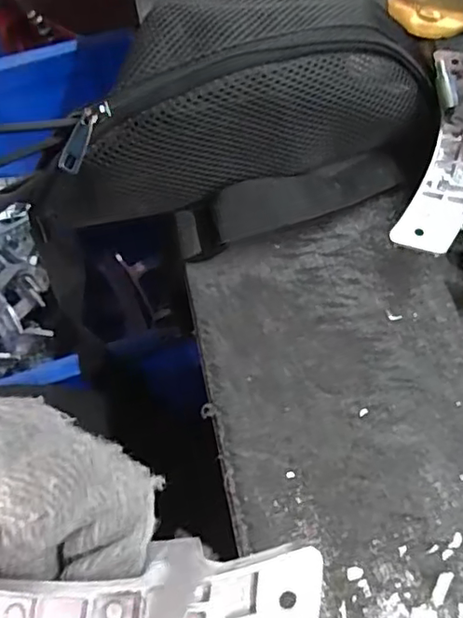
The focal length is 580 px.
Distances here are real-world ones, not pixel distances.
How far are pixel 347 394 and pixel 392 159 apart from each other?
15.3 cm

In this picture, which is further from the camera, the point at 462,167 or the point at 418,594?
the point at 462,167

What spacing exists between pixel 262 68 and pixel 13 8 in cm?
83.5

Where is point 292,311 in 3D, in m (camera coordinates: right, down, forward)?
(0.035, 0.000, 0.331)

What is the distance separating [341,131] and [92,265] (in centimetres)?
56.7

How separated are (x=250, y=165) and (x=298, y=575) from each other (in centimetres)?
22.6

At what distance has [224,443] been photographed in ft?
1.00

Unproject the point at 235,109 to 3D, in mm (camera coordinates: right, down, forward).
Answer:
(2, -108, 299)

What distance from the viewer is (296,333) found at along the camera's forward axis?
326 mm

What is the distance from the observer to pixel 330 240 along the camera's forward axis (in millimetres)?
349

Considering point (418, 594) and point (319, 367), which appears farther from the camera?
point (319, 367)

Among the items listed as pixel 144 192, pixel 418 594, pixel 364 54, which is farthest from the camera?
pixel 144 192

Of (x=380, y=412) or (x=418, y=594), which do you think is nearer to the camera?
(x=418, y=594)

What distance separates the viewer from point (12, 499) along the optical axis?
14.0cm

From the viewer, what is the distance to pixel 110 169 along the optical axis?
0.32 metres

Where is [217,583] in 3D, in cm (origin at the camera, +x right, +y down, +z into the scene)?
(-0.4, 7.4, 17.8)

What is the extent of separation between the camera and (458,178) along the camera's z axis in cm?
31.2

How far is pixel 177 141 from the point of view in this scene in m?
0.31

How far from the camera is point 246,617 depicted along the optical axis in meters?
0.18

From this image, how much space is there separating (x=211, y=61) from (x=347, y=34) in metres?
0.08

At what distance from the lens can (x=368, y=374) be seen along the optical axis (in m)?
0.32

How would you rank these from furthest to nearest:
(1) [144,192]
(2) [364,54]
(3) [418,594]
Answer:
(1) [144,192] > (2) [364,54] > (3) [418,594]

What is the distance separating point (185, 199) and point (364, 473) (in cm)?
18.0
